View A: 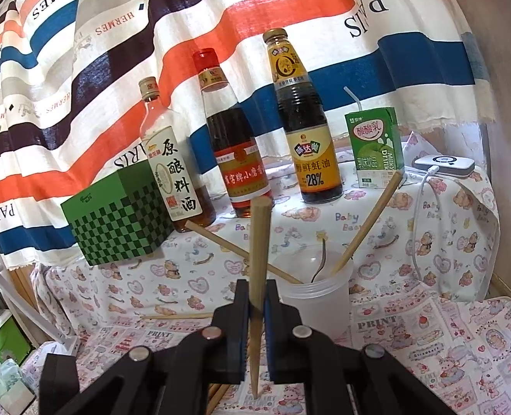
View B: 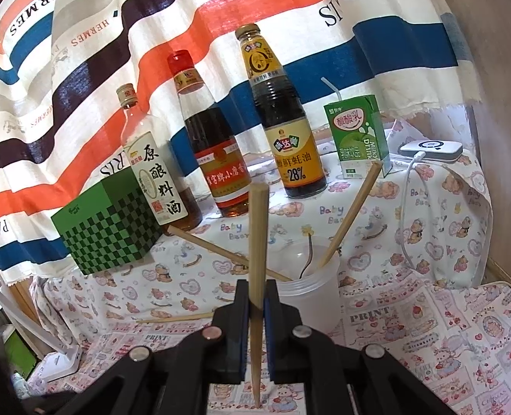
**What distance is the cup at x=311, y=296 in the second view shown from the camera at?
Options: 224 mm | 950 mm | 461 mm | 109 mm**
224 mm

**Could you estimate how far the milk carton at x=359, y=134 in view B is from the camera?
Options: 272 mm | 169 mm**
272 mm

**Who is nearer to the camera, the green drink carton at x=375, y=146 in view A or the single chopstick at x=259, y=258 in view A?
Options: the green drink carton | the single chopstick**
the single chopstick

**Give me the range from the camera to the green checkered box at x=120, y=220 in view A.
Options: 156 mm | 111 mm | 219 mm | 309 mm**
309 mm

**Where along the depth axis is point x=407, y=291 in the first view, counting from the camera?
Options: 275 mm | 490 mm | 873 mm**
275 mm

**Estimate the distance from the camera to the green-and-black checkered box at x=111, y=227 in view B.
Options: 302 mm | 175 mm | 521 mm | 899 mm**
302 mm

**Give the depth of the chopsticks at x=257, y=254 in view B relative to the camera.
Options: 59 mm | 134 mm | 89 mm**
89 mm

